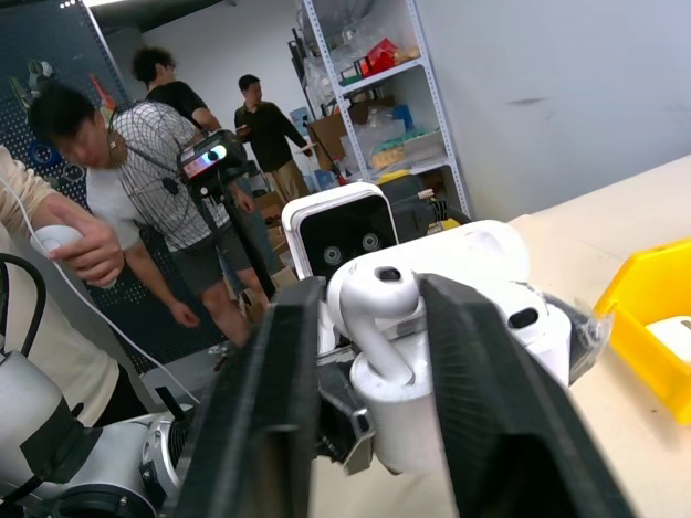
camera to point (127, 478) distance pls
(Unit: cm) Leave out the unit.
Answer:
26.0
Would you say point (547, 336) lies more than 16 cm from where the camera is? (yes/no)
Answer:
no
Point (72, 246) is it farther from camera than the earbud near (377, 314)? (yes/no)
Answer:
yes
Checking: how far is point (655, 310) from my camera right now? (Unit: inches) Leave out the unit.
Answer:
14.2
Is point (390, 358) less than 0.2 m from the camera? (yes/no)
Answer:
yes
